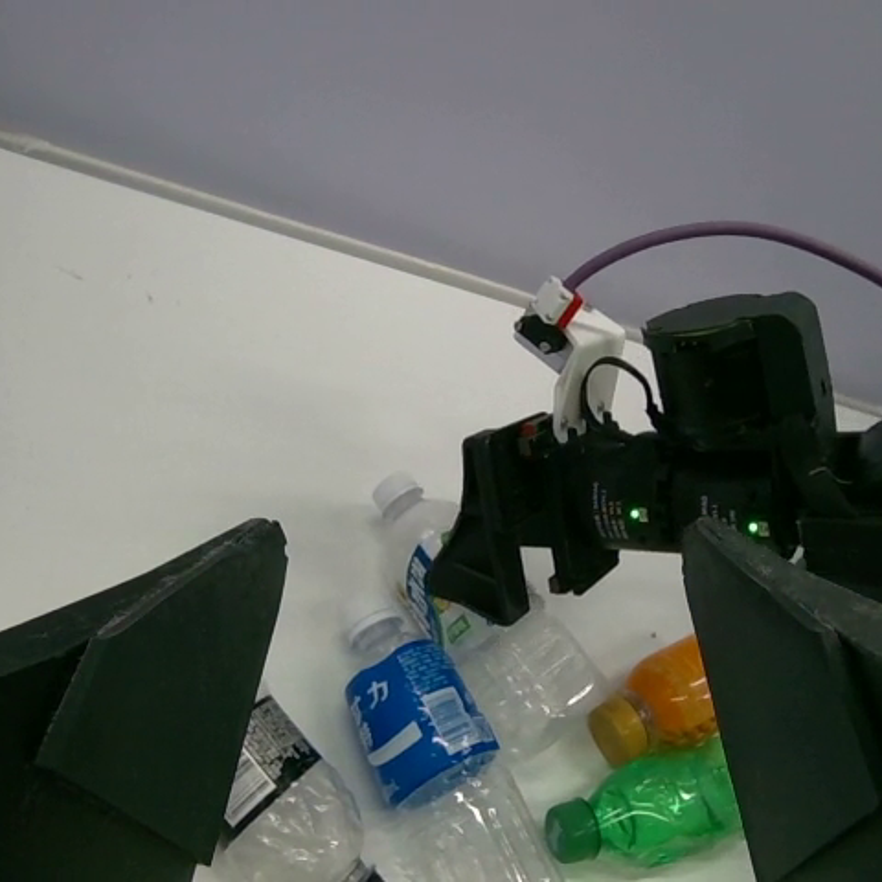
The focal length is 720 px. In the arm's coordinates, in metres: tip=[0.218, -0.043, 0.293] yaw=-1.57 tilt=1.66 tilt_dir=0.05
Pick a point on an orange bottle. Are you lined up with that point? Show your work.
Orange bottle: at (660, 708)
Where the gripper would land if it went straight down: (257, 863)
Error right in the image ≈ 0.223 m
Error up in the image ≈ 0.111 m
Image right, in the arm's axes = (cos(yaw), sin(yaw)) = (cos(-1.57), sin(-1.57)) = (0.001, -1.000)
Image up, in the arm's axes = (-sin(yaw), cos(yaw)) = (1.000, 0.001)
Move = error right × image right + error up × image up = 0.223 × (0.001, -1.000) + 0.111 × (1.000, 0.001) = (0.111, -0.223) m
Goal = tip + move = (0.218, -0.043) + (0.111, -0.223) = (0.329, -0.266) m
Length of the move = √(0.111² + (-0.223)²) = 0.249 m
Lined up (within 0.02 m)? 0.249 ≥ 0.02, so no
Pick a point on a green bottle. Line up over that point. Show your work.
Green bottle: at (664, 807)
Where the gripper would land if it went straight down: (257, 863)
Error right in the image ≈ 0.218 m
Error up in the image ≈ 0.052 m
Image right, in the arm's axes = (cos(yaw), sin(yaw)) = (cos(-1.57), sin(-1.57)) = (0.001, -1.000)
Image up, in the arm's axes = (-sin(yaw), cos(yaw)) = (1.000, 0.001)
Move = error right × image right + error up × image up = 0.218 × (0.001, -1.000) + 0.052 × (1.000, 0.001) = (0.052, -0.218) m
Goal = tip + move = (0.218, -0.043) + (0.052, -0.218) = (0.270, -0.261) m
Length of the move = √(0.052² + (-0.218)²) = 0.224 m
Lined up before the move (within 0.02 m)? 0.224 ≥ 0.02, so no
